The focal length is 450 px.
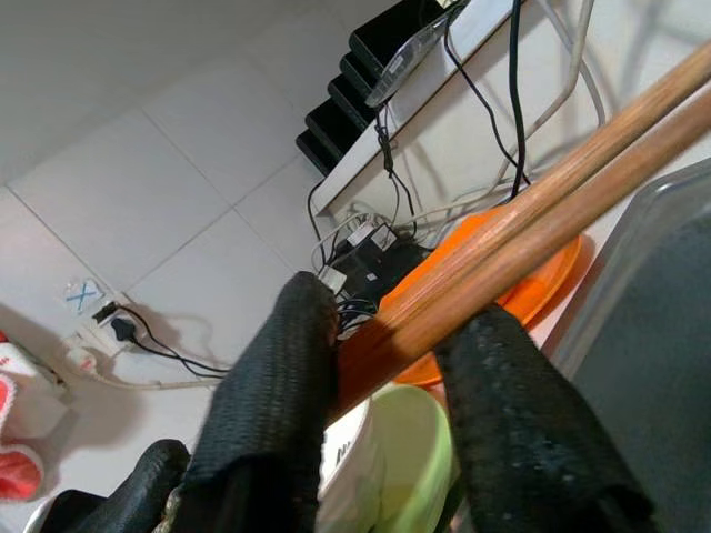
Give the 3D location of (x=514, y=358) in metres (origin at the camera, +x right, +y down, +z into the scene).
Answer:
(0.026, 0.015, 0.071)

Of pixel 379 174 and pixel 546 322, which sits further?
pixel 379 174

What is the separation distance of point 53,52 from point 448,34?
789mm

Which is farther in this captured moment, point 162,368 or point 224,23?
point 224,23

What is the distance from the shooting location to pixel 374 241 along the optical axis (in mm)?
757

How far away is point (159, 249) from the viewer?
32.85 inches

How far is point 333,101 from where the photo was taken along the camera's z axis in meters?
0.818

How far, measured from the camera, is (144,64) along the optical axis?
2.951ft

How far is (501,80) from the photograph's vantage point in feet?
1.620

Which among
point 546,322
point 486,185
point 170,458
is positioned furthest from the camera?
point 486,185

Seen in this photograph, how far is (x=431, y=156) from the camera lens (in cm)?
65.6

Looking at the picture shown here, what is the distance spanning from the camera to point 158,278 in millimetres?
822

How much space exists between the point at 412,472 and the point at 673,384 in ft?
0.612

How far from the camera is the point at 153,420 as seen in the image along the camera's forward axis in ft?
2.585

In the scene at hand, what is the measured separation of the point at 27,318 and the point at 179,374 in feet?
0.851

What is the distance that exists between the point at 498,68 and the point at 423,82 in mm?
89

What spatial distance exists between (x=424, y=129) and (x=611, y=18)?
273mm

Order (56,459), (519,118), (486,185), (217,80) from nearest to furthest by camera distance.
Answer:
(519,118)
(486,185)
(56,459)
(217,80)

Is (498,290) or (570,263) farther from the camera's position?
(570,263)

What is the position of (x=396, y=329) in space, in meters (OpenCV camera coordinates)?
(0.009, 0.013, 0.090)

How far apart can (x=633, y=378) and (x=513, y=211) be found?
26.9cm

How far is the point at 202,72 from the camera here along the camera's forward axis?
936mm

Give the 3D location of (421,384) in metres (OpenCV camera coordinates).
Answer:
(0.059, 0.107, 0.391)
